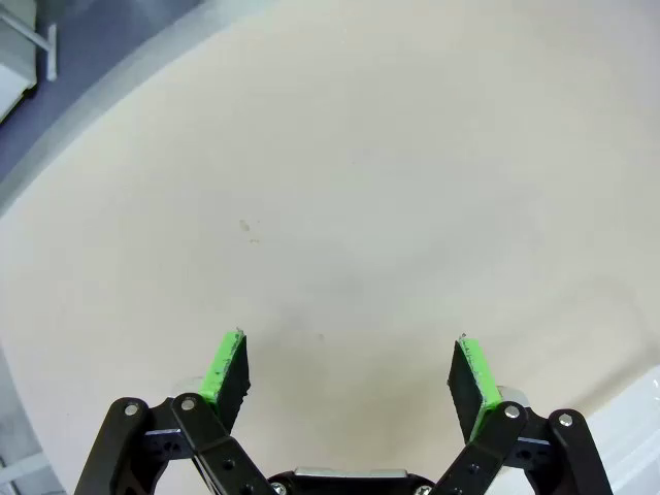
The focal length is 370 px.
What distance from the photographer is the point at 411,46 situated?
0.250 metres

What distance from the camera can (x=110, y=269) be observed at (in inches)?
10.54

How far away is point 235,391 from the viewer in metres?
0.119

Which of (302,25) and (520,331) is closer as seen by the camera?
(520,331)

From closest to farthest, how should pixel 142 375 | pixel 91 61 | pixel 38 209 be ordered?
pixel 142 375
pixel 38 209
pixel 91 61

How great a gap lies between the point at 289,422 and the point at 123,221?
0.659ft

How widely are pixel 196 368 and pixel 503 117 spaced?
0.284m

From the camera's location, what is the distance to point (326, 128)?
0.828 ft

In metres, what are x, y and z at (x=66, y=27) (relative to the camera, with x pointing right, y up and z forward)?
(-1.380, 1.182, 1.340)

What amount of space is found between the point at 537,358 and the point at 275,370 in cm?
17.6

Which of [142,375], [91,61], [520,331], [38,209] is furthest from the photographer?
[91,61]

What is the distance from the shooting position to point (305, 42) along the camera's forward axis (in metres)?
0.263

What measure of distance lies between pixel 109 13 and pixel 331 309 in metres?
1.899

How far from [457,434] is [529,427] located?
0.492 ft

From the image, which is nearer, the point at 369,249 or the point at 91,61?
the point at 369,249

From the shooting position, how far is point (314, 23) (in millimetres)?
264

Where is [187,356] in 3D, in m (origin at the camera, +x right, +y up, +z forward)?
(-0.103, -0.074, 0.250)

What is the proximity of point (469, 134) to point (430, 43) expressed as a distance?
81 millimetres

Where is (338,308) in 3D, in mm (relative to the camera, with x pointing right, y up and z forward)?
(6, -36, 238)

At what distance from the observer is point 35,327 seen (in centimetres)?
27.8

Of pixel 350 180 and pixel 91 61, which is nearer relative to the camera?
pixel 350 180

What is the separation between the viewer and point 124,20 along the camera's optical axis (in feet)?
4.197

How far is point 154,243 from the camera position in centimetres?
26.4
